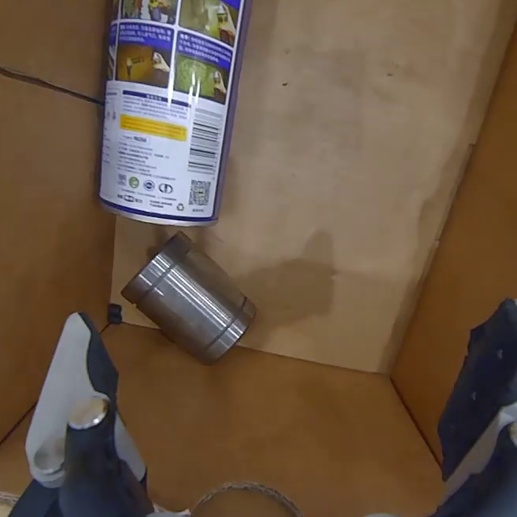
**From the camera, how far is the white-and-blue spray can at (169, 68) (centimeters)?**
About 16.0 centimeters

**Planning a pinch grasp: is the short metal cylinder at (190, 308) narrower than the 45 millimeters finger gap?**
Nope

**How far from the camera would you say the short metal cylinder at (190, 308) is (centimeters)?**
About 21.7 centimeters

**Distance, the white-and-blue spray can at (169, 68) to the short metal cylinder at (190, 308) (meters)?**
About 0.121 meters

